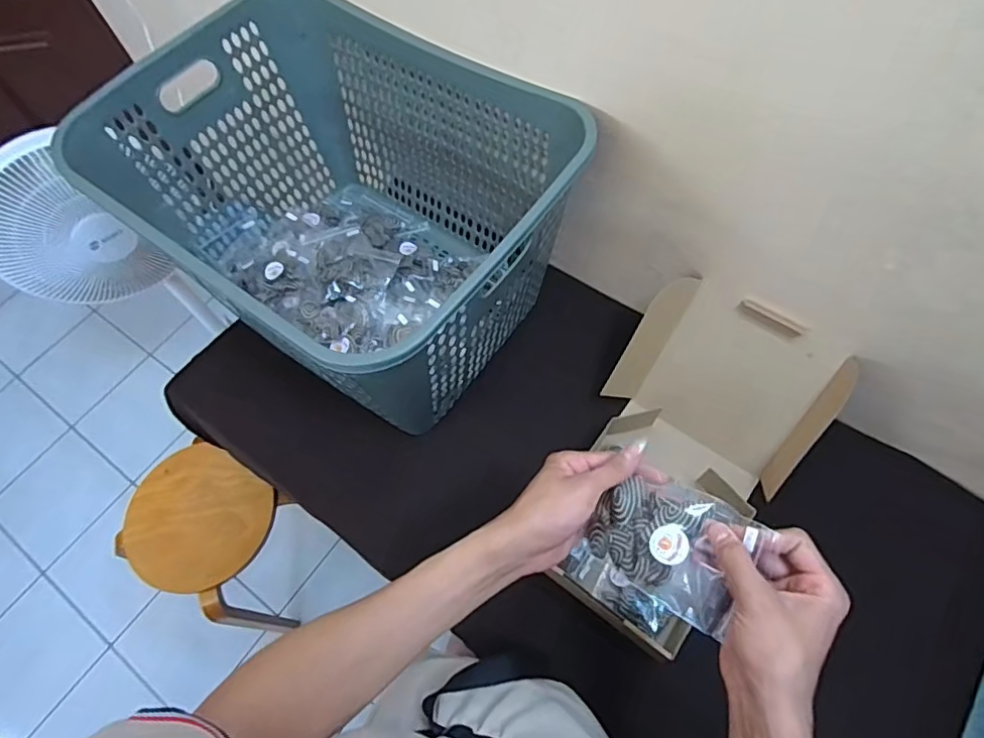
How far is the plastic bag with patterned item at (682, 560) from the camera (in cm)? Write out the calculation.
Edge pixels: (585, 527), (731, 606)
Physical size ≈ 13.3 cm
Apparent size = sqrt((731 - 585)^2 + (606 - 527)^2) = 166 px
Focal length ≈ 570 px
Distance from the camera = focal length * physical size / apparent size = 570 * 13.3 / 166 = 45.7 cm
